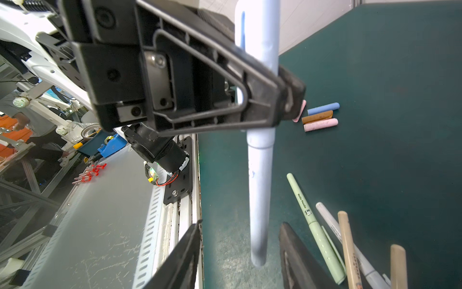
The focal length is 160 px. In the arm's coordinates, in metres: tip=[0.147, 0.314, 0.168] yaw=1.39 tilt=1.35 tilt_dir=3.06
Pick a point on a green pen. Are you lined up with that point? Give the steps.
Green pen: at (331, 259)
Going straight down, the gripper lands at: (291, 286)
Offset right in the picture ≈ 0.051 m
Offset up in the picture ≈ 0.016 m
Picture right, in the arm's axes = (cos(yaw), sin(yaw)) = (cos(1.39), sin(1.39)) = (0.180, 0.984)
Picture up, in the arm's axes = (-sin(yaw), cos(yaw)) = (-0.984, 0.180)
Move = offset right × picture right + offset up × picture up = 0.051 × (0.180, 0.984) + 0.016 × (-0.984, 0.180) = (-0.007, 0.053) m
Target = tip + move = (0.147, 0.314) + (-0.007, 0.053) = (0.140, 0.367) m
Distance to move = √((-0.007)² + 0.053²) = 0.053 m
Lined up (within 0.02 m)? 0.053 ≥ 0.02, so no
